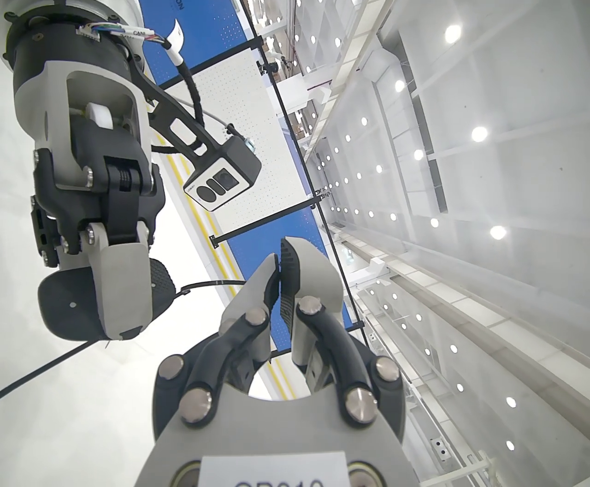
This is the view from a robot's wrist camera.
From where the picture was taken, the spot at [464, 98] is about 3.11 meters away.
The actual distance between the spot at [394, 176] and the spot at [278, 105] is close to 4.50 meters.
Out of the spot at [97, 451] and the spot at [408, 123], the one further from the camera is the spot at [408, 123].
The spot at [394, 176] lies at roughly 5.15 meters from the camera.
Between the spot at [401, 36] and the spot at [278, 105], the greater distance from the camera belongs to the spot at [401, 36].
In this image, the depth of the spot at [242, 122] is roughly 1.44 meters.
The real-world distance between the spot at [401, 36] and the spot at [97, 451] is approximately 5.49 meters.
